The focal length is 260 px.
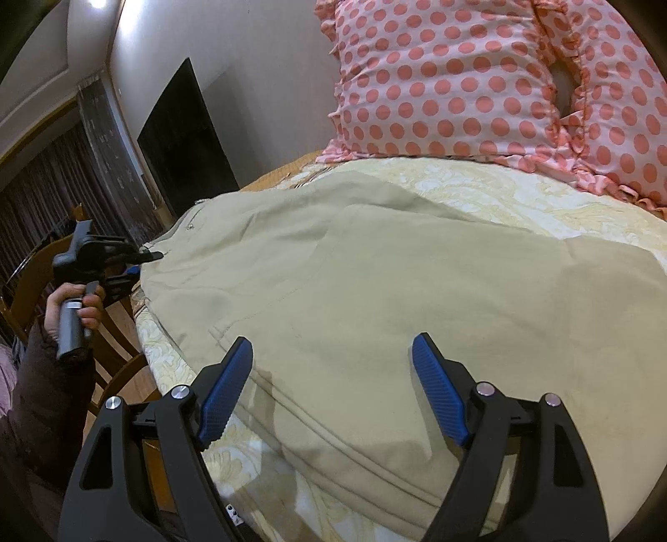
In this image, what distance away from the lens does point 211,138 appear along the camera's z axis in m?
0.716

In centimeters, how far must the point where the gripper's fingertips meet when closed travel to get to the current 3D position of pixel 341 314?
3.2

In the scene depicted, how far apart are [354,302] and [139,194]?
3233 mm

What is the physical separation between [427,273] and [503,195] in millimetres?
163

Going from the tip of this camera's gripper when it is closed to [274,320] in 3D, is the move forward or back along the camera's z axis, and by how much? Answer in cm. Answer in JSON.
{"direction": "forward", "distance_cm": 4.2}

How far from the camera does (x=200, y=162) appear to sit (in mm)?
857

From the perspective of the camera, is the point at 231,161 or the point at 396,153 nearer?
the point at 396,153

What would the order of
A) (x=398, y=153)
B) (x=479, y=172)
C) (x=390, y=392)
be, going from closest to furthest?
(x=390, y=392) < (x=479, y=172) < (x=398, y=153)

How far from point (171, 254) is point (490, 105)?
511 mm

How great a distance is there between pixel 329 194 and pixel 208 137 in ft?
2.385

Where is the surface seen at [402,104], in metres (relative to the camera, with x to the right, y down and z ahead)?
(0.116, -0.278, 0.353)

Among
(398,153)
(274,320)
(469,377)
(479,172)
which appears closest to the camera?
(469,377)

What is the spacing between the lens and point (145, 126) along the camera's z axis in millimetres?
1044

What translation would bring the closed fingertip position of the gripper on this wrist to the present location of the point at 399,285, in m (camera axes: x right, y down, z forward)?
(0.041, -0.027, 0.032)

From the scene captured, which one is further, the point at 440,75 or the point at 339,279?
the point at 440,75

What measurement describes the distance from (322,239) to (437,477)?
0.639ft

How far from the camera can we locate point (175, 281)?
258mm

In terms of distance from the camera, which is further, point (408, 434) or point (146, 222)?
point (146, 222)

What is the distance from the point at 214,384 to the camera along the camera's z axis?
0.254 ft

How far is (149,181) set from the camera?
230.4 centimetres

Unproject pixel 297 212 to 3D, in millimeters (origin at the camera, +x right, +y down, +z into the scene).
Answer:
(-37, -62, 269)

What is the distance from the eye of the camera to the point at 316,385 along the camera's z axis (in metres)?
0.123

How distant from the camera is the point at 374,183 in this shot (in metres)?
0.244

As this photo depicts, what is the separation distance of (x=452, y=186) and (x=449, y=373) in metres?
0.253

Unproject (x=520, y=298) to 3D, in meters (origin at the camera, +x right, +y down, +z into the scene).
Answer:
(0.111, 0.016, 0.123)

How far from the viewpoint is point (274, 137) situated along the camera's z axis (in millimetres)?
789

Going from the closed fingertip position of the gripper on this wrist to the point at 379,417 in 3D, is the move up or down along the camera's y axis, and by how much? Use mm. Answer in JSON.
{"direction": "down", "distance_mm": 30}
